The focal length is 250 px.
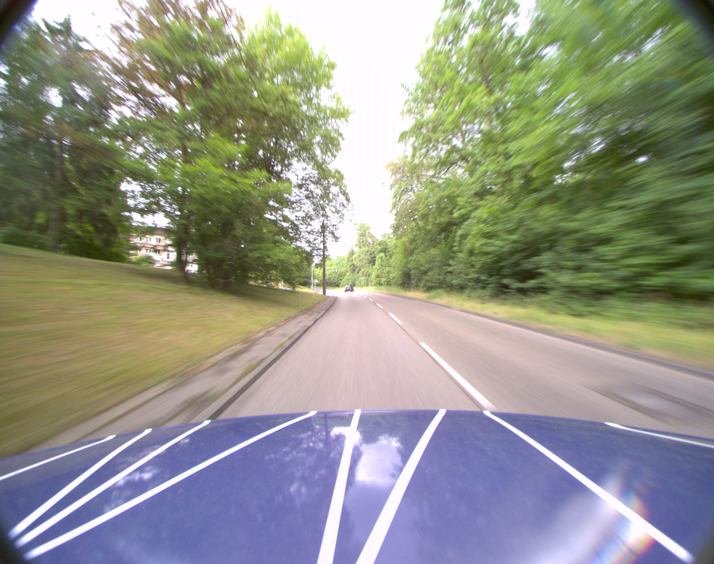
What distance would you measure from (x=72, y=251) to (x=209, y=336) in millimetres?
24124

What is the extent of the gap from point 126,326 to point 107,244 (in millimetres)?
21938

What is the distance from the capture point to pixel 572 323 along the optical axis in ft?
23.3

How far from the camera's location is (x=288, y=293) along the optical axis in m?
22.4

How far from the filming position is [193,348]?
5583 millimetres

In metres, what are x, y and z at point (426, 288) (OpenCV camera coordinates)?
(6.21, 0.32, 22.93)

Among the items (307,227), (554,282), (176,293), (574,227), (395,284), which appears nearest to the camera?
(574,227)

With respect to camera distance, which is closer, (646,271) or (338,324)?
(646,271)

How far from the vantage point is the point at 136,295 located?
820cm

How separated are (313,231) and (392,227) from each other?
819 centimetres

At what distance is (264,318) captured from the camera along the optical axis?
10136 millimetres

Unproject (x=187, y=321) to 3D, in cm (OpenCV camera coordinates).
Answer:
(-504, 107, 737)

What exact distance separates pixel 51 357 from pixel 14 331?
1.26 metres

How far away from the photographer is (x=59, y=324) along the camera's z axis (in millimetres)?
4914

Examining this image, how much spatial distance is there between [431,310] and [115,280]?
1381 cm

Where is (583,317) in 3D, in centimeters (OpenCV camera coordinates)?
(622, 89, 694)

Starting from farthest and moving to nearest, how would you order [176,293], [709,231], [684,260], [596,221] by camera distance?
[176,293] > [596,221] > [684,260] > [709,231]

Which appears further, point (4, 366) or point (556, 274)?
point (556, 274)

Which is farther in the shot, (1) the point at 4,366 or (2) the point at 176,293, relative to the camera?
(2) the point at 176,293

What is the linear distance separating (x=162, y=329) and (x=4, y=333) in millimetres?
2329

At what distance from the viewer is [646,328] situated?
546cm

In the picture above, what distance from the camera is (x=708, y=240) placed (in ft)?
14.7

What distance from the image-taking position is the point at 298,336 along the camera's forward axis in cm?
767
